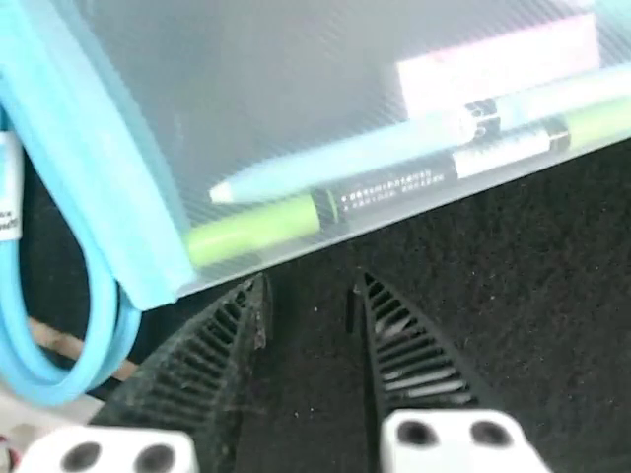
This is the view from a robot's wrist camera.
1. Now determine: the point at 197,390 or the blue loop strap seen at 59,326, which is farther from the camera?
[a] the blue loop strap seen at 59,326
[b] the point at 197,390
a
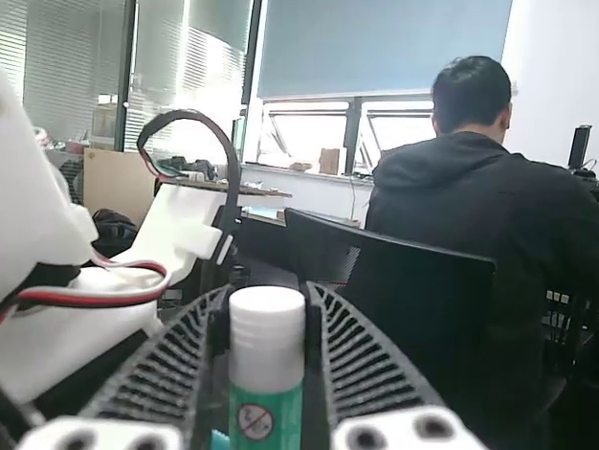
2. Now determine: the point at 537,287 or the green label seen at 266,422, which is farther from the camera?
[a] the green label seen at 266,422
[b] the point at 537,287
b
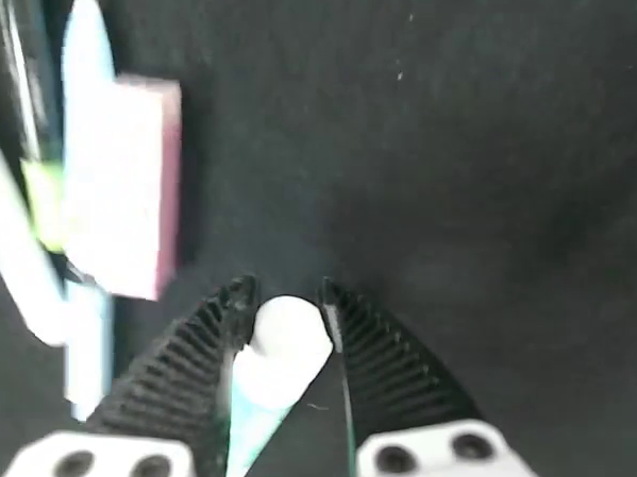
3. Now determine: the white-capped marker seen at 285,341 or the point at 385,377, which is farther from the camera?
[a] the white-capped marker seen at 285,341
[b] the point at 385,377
a
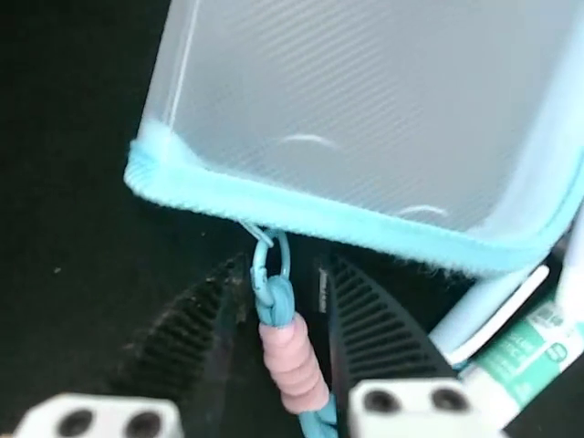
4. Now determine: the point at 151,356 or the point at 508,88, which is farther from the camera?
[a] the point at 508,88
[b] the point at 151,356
a
